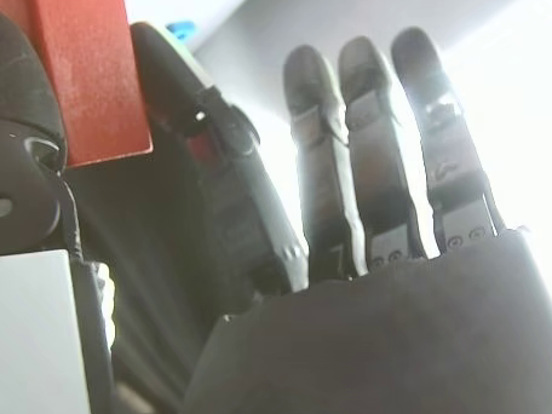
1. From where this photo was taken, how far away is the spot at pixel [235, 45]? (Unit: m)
0.482 meters
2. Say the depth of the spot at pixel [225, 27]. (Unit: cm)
47.1 centimeters
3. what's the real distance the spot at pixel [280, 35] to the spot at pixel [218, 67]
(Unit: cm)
10.3 centimeters
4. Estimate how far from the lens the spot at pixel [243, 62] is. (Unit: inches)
19.3 inches
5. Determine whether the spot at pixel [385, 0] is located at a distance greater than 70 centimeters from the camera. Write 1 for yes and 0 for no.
0
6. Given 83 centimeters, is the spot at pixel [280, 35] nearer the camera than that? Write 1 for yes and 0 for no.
1
